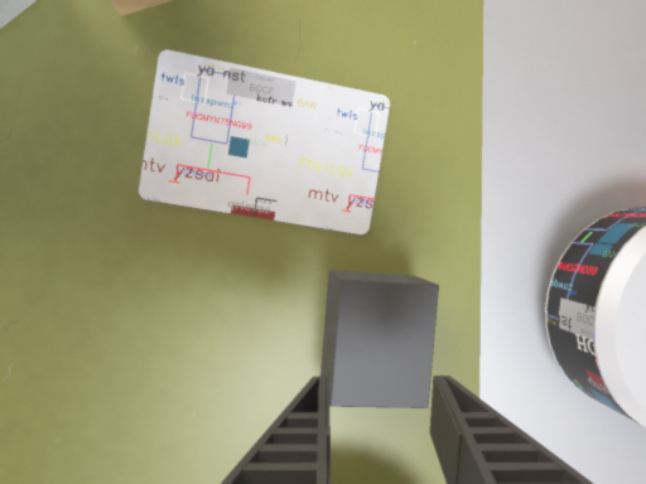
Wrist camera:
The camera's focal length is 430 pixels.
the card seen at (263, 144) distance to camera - 16.1 centimetres
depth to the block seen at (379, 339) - 14.6 centimetres
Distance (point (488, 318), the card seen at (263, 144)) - 11.4 centimetres
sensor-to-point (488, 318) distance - 17.8 centimetres
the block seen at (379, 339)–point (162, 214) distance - 8.9 centimetres
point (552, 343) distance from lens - 17.6 centimetres
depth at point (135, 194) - 15.7 centimetres
